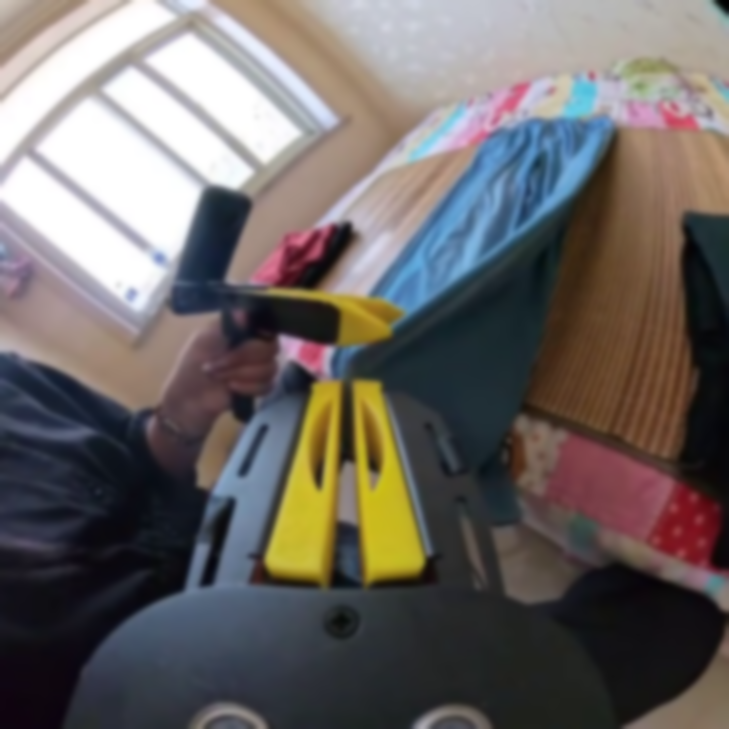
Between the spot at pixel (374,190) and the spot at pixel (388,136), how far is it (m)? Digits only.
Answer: 1.24
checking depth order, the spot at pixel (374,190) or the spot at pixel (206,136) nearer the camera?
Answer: spot at pixel (374,190)
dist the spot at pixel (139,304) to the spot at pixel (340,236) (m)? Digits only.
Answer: 1.42
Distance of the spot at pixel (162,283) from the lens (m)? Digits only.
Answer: 1.57
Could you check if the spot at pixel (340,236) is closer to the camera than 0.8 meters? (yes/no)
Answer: No
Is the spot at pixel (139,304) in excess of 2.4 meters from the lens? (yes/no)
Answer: No
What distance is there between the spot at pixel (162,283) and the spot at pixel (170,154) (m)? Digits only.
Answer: 0.88
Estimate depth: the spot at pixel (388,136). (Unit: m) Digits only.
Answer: 1.95
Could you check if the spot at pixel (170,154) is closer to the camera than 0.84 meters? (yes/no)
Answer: No
